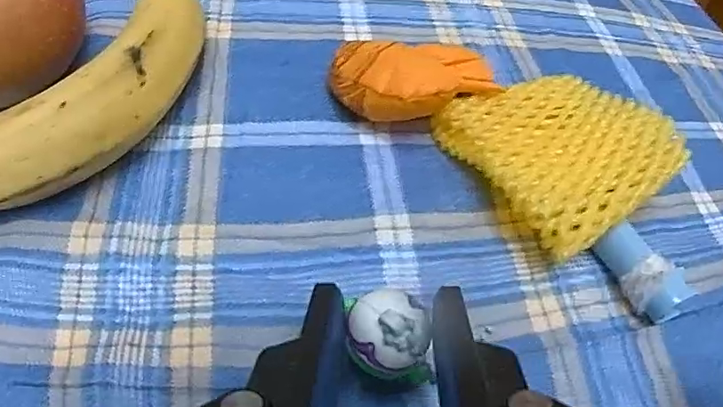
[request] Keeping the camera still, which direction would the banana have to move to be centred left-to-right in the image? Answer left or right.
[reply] right
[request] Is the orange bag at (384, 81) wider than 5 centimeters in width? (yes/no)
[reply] no
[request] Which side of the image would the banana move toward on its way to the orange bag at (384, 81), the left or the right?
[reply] right
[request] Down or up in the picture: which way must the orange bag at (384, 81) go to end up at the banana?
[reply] down
